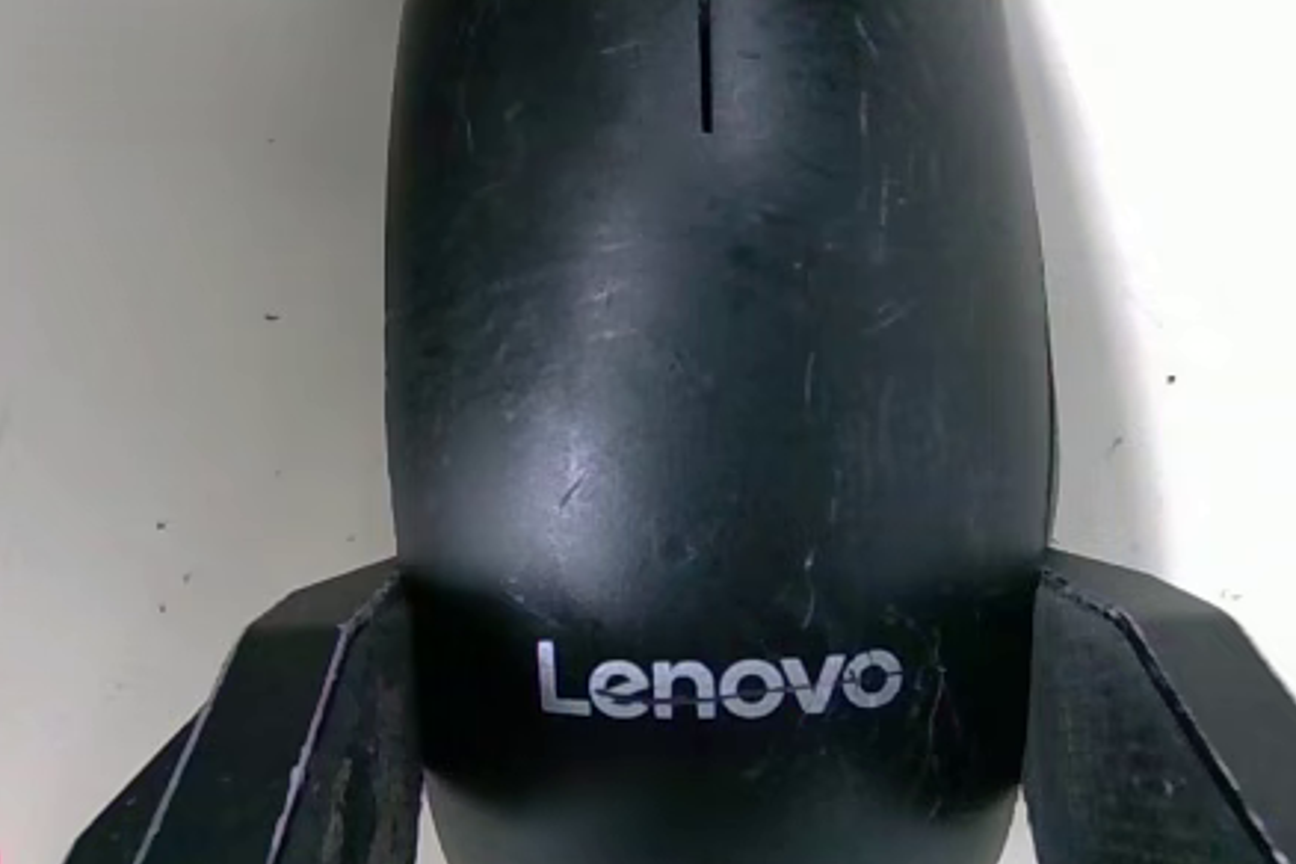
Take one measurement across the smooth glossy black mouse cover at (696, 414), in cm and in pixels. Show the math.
Real size ≈ 5.4 cm
Endpoints: (389, 414), (1051, 414)
Size in the image = 1051 − 389 = 662 px
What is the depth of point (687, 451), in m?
0.083
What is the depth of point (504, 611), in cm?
8.5
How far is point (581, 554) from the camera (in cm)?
8.3
